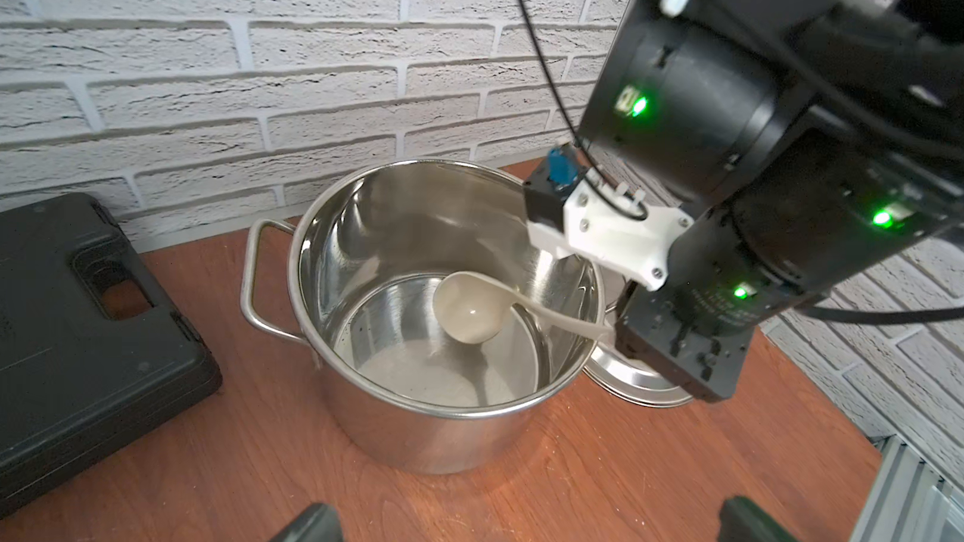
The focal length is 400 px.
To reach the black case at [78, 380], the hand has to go left.
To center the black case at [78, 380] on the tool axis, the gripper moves 346 millimetres left and 110 millimetres down.
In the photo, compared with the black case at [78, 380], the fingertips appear lower.
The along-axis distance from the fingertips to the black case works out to 180 millimetres.
